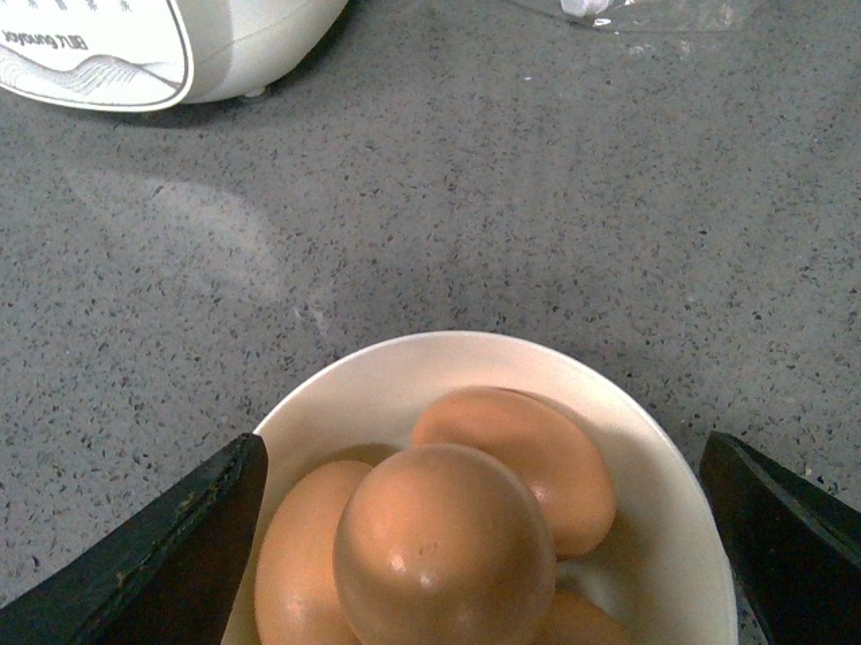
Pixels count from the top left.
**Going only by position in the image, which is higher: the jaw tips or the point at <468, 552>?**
The jaw tips.

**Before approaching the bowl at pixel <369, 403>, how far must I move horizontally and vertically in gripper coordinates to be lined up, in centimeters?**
2.5 centimeters left, then 2.2 centimeters down.

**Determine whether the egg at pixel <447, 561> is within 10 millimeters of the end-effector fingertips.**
No.

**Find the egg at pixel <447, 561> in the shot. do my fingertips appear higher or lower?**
Higher.

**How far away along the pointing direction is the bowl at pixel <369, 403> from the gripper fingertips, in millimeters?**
42 millimeters.

